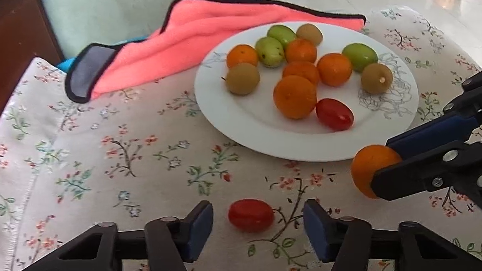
What gripper opening do I need for the red tomato at (335, 115)?
roughly 0.8 inches

Can you estimate how long the red tomato at (335, 115) is?
roughly 1.2 inches

From the camera's point of view, which is nearer: the orange at (371, 159) or the red tomato at (335, 115)?
the orange

